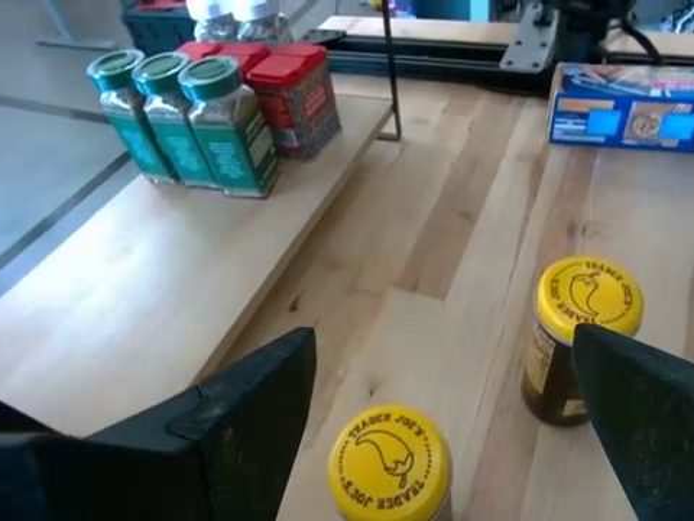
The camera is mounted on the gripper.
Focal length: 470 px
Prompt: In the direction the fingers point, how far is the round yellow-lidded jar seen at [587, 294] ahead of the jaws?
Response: 11.0 centimeters

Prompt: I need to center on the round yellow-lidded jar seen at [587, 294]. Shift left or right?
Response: Right

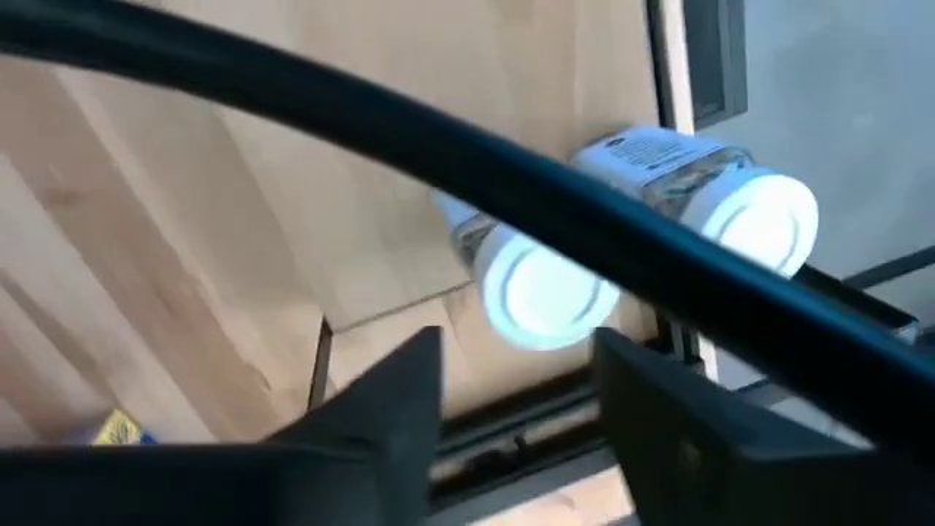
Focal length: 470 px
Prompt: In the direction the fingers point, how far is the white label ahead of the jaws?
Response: 11.0 centimeters

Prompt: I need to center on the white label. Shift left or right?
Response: Right

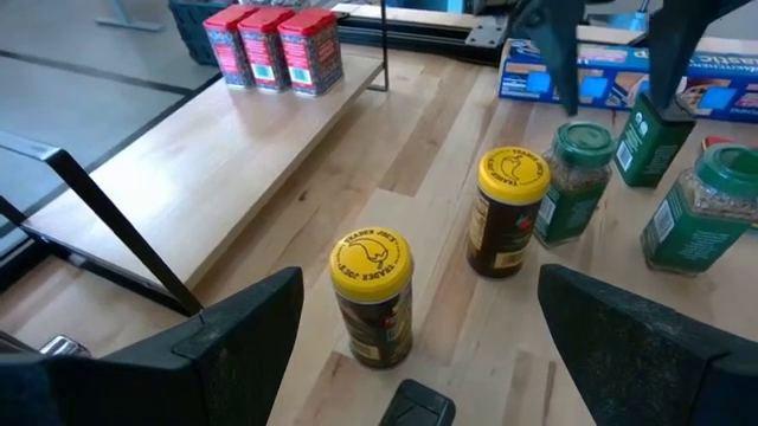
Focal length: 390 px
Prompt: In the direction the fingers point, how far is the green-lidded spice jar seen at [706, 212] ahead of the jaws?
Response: 16.0 centimeters

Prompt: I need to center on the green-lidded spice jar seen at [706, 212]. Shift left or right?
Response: Right

